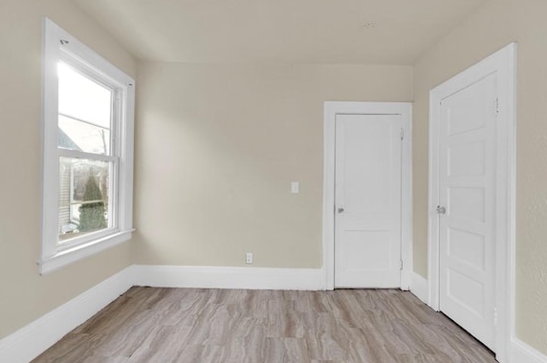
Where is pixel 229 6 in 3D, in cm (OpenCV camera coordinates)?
(-32, -128, 221)

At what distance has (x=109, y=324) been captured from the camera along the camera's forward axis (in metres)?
2.48

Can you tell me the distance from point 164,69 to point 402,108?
263 centimetres

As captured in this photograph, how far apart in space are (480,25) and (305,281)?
2.74 metres

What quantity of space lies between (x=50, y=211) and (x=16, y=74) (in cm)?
88

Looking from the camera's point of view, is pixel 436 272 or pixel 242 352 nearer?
pixel 242 352

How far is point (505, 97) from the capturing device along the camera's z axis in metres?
1.95

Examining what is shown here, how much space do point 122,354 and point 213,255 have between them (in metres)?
1.38

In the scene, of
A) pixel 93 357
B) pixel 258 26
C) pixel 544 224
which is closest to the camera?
pixel 544 224

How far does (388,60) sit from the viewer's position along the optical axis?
3.16 meters

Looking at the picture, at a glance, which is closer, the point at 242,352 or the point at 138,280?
the point at 242,352

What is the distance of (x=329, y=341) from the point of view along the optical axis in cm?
223

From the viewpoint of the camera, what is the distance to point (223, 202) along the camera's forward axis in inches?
132

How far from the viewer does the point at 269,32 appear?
2569 mm

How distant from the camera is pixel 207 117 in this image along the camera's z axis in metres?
3.32

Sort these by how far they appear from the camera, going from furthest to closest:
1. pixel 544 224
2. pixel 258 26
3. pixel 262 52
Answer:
1. pixel 262 52
2. pixel 258 26
3. pixel 544 224

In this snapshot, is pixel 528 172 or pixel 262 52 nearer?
pixel 528 172

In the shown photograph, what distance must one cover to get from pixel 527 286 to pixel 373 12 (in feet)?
6.84

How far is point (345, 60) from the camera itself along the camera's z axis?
10.4 feet

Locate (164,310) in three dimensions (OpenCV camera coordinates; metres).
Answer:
(-0.97, 1.15, 2.74)

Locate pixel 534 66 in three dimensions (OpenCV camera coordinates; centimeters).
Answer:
(153, -68, 175)

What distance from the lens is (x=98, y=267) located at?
108 inches

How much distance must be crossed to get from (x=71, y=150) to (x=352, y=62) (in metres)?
2.75
